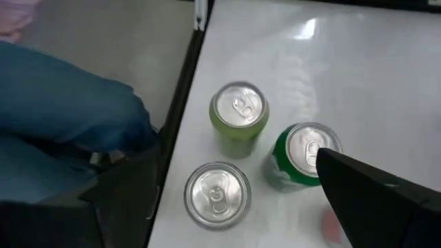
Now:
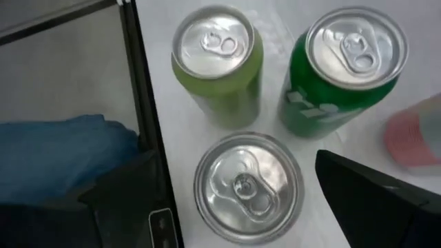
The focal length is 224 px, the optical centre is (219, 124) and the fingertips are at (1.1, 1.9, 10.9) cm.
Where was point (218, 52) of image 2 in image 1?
[239, 112]
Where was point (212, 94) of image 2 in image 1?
[225, 133]
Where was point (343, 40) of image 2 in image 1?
[309, 142]
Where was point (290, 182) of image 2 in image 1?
[241, 203]
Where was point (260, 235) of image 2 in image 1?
[213, 223]
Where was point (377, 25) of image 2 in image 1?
[331, 142]
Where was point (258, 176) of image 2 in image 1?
[226, 192]
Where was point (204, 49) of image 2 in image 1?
[233, 106]
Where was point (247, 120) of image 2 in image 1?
[239, 155]
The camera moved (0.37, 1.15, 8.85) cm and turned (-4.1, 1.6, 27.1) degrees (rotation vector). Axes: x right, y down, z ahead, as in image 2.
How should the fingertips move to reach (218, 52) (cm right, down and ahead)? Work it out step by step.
Same point in image 1: (239, 112)
Lens distortion: small
With the camera's turn undone = (239, 112) rotated by (4.1, -1.6, -27.1) degrees = (222, 90)
Disparity in y = 90 - 52 = 38 px
Pixels from centre = 90 - 124 = -34 px
Depth = (focal length · move down - pixels from centre · move ahead) / disparity = (224 · 1.15 - (-34) · 8.85) / 38 = (257.6 - (-300.9)) / 38 = 558.5 / 38 = 14.7 cm
Right of the camera = (x - centre x) · depth / focal length = (218 - 219) · 14.7 / 224 = -0.1 cm
Down from the camera = (y - centre y) · depth / focal length = (52 - 124) · 14.7 / 224 = -4.7 cm
Offset = (right, down, depth) - fingertips = (-0.1, -4.7, 14.7) - (1.1, 1.9, 10.9) = (-1.2, -6.6, 3.8) cm
Between the fingers? no
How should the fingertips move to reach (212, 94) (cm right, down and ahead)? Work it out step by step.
Same point in image 1: (225, 133)
Lens distortion: small
With the camera's turn undone = (225, 133) rotated by (4.1, -1.6, -27.1) degrees = (219, 115)
Disparity in y = 115 - 94 = 21 px
Pixels from centre = 115 - 124 = -9 px
Depth = (focal length · move down - pixels from centre · move ahead) / disparity = (224 · 1.15 - (-9) · 8.85) / 21 = (257.6 - (-79.65)) / 21 = 337.25 / 21 = 16.1 cm
Right of the camera = (x - centre x) · depth / focal length = (212 - 219) · 16.1 / 224 = -0.5 cm
Down from the camera = (y - centre y) · depth / focal length = (94 - 124) · 16.1 / 224 = -2.2 cm
Offset = (right, down, depth) - fingertips = (-0.5, -2.2, 16.1) - (1.1, 1.9, 10.9) = (-1.6, -4.1, 5.2) cm
Between the fingers? no
